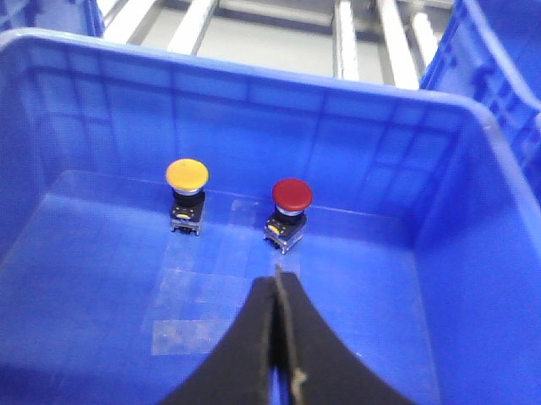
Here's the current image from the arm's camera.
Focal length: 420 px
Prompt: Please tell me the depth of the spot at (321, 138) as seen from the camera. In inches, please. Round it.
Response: 16 inches

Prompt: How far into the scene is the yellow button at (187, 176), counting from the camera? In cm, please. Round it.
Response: 38 centimetres

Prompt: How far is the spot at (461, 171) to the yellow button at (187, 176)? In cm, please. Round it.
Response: 25 centimetres

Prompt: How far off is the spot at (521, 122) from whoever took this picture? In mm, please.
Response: 407 millimetres

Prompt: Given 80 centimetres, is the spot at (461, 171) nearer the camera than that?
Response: Yes

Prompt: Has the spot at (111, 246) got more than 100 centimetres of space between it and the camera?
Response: No

